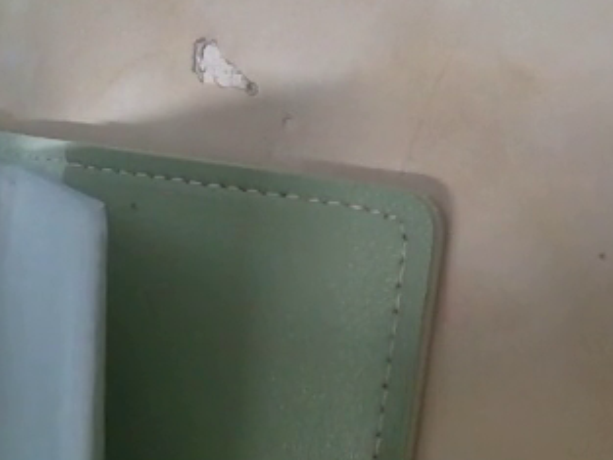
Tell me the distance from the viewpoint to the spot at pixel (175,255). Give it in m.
0.109 meters
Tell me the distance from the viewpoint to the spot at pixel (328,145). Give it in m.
0.097 meters
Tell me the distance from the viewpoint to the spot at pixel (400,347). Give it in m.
0.090 meters
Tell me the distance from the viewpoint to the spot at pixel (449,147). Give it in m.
0.088 meters
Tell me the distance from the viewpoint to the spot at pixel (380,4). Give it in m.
0.092 meters
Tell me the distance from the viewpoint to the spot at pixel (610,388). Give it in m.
0.078 meters
